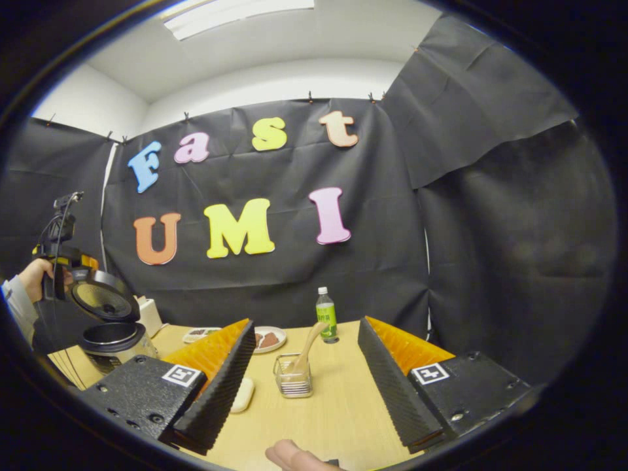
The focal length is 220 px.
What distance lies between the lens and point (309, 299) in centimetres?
102.3

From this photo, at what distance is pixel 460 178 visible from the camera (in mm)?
690

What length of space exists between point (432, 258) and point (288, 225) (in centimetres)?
76.5

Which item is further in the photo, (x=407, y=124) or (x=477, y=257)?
(x=407, y=124)

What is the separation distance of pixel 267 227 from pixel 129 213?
89.5 cm

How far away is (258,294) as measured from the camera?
1.01 metres

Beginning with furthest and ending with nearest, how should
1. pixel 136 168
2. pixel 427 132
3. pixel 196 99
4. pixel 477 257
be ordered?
pixel 196 99
pixel 136 168
pixel 427 132
pixel 477 257

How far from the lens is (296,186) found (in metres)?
1.10

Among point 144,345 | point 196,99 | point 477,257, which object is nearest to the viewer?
point 144,345

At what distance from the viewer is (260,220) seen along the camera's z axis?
107.5 centimetres

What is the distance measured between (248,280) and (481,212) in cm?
112.2

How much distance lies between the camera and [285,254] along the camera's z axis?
104.9 centimetres

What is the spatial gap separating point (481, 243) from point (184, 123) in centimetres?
182.2

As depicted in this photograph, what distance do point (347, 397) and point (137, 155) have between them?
1739 mm

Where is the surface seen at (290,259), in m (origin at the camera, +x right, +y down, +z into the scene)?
(-0.115, 0.135, 1.044)

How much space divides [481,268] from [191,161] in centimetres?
159.2

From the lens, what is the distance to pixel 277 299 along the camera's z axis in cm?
102.1

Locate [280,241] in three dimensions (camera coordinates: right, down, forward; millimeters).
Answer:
(-167, 36, 1062)

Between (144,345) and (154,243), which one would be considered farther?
(154,243)

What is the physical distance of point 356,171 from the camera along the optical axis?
1075 mm

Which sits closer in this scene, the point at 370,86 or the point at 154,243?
the point at 154,243

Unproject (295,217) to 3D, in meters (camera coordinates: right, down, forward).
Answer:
(-0.095, -0.105, 1.080)

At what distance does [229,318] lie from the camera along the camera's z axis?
979 mm
